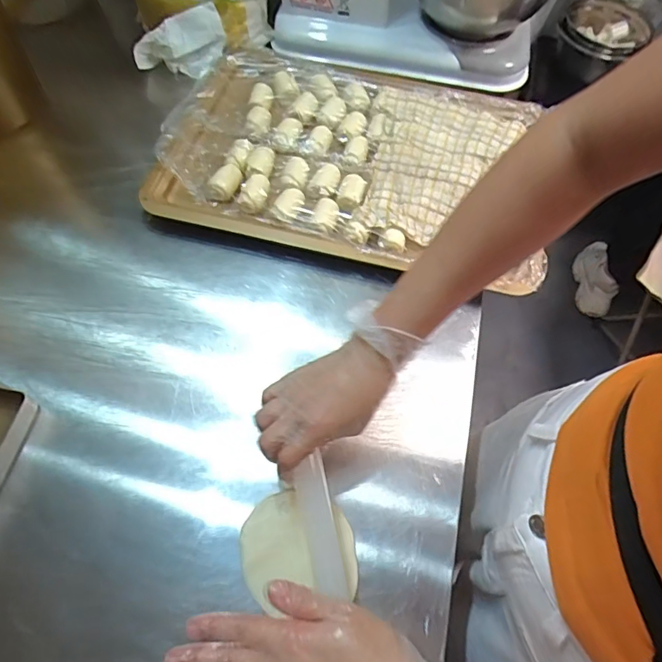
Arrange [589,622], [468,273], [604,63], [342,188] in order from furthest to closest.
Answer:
[604,63] > [342,188] > [468,273] > [589,622]

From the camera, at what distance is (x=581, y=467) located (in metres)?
0.32

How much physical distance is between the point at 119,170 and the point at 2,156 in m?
0.23

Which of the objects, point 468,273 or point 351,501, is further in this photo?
point 351,501

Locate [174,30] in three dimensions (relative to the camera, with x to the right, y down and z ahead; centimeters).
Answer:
(-23.3, -44.8, 72.4)

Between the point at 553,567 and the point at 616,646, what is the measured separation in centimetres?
5.1

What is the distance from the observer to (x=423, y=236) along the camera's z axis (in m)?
0.58

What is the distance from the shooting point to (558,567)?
1.047 feet

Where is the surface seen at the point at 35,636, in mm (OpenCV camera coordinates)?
(-242, 250, 398)

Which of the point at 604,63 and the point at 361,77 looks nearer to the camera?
the point at 361,77

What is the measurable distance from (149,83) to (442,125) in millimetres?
476

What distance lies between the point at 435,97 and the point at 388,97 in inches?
2.74

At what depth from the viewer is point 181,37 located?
72.8cm

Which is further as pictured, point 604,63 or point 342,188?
point 604,63

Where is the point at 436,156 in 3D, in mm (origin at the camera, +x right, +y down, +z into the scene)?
(136, -225, 627)

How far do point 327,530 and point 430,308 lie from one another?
219 mm

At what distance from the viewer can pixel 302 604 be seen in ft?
1.10

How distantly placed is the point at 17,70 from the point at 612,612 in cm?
92.8

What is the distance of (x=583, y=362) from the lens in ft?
5.19

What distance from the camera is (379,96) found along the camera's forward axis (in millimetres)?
683

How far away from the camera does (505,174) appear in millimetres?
350

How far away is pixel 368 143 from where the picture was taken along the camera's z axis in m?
0.64

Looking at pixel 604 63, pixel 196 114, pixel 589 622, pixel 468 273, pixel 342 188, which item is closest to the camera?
pixel 589 622
